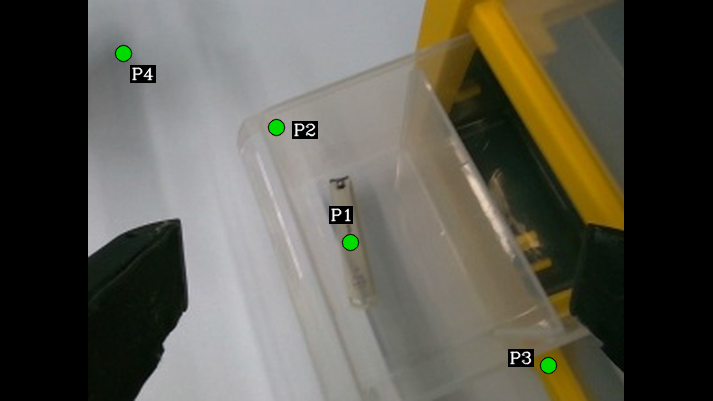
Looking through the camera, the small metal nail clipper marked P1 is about 0.210 metres away.
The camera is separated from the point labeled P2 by 0.163 metres.
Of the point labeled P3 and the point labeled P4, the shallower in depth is the point labeled P3.
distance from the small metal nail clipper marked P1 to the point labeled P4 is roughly 0.232 metres
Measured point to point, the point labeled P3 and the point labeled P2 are 0.176 metres apart.
